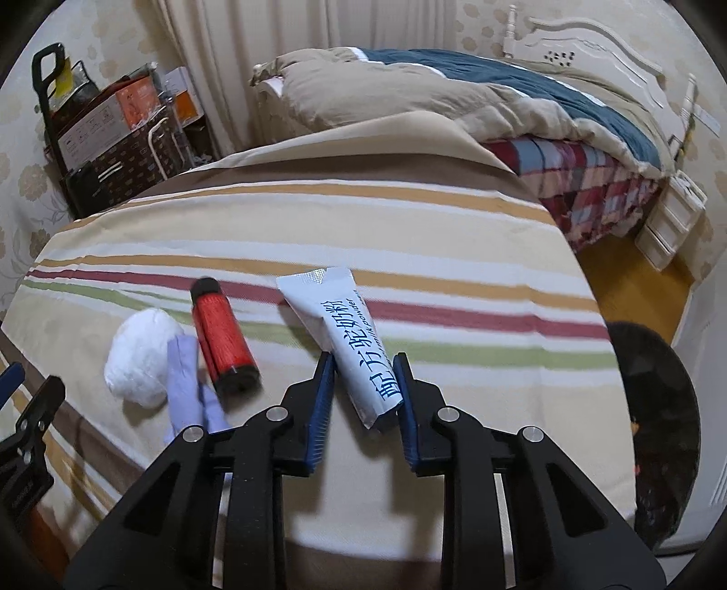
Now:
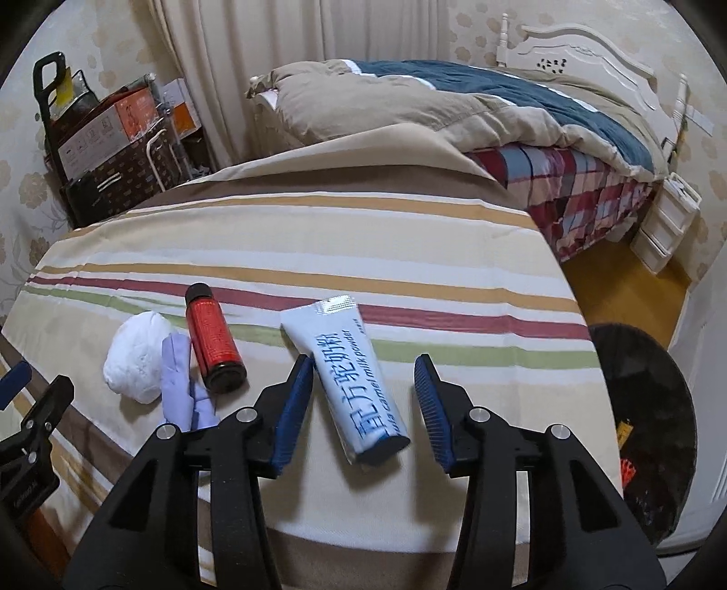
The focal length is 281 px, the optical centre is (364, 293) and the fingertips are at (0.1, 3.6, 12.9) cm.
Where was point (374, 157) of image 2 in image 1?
[390, 145]
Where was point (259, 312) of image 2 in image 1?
[271, 308]
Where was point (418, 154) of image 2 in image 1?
[435, 143]
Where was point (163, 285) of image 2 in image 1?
[166, 278]
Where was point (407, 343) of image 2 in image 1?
[431, 343]
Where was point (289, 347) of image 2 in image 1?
[306, 347]
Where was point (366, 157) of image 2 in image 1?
[381, 145]
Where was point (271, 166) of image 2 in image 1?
[281, 153]
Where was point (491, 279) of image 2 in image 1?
[514, 276]
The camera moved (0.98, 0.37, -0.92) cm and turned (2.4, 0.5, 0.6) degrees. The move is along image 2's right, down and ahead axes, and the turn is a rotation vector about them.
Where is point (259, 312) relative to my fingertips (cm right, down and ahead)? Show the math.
Match in image 1: (271, 308)
Lens distortion: small
Corrected for the turn = (271, 308) rotated by (-2.4, -0.5, -0.6) degrees = (268, 321)
Disparity in x = 268 − 259 = 9 px, too small to triangulate
Depth by eye ≈ 15.9 cm
Right of the camera ≈ -6.3 cm
Down from the camera ≈ 1.1 cm
From the fingertips = (right, down, depth) − fingertips = (-6.3, 1.1, 15.9) − (0.1, 3.6, 12.9) = (-6.4, -2.5, 3.0) cm
Would the fingertips close on that exact spot? no
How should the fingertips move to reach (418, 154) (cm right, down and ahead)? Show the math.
Match in image 1: (435, 143)
Lens distortion: too large to triangulate
Depth by eye ≈ 22.6 cm
Right of the camera ≈ 4.8 cm
Down from the camera ≈ -12.5 cm
From the fingertips = (right, down, depth) − fingertips = (4.8, -12.5, 22.6) − (0.1, 3.6, 12.9) = (4.7, -16.1, 9.7) cm
Would the fingertips close on that exact spot? no
